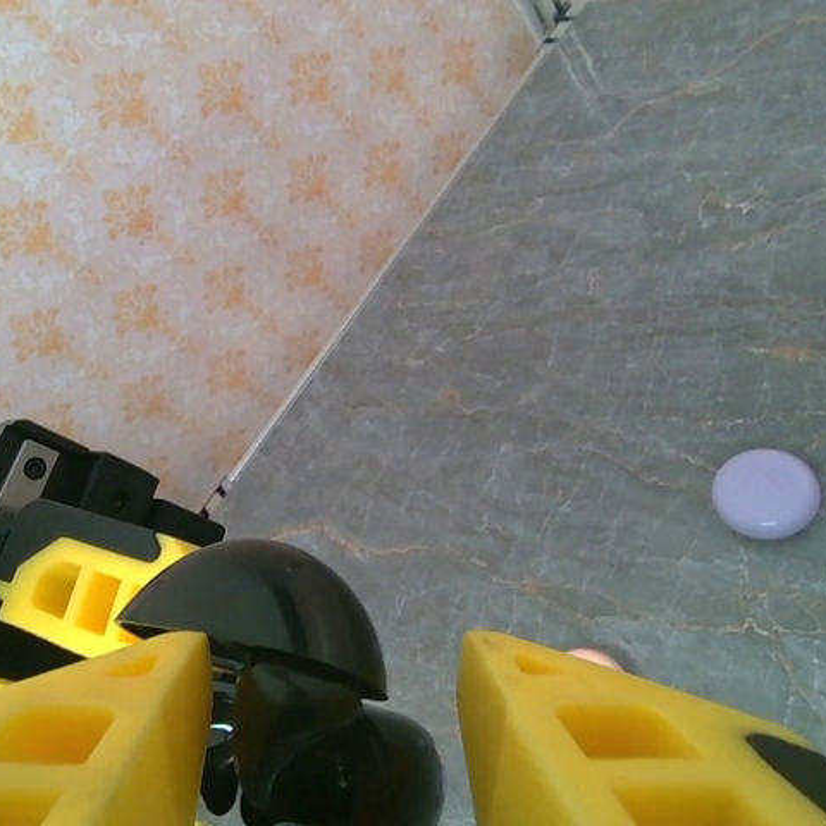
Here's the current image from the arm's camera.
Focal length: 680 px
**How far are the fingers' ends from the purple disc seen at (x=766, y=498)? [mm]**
341 mm in a straight line.

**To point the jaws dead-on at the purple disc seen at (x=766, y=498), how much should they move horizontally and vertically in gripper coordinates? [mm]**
Move the gripper 226 mm right and 122 mm down.

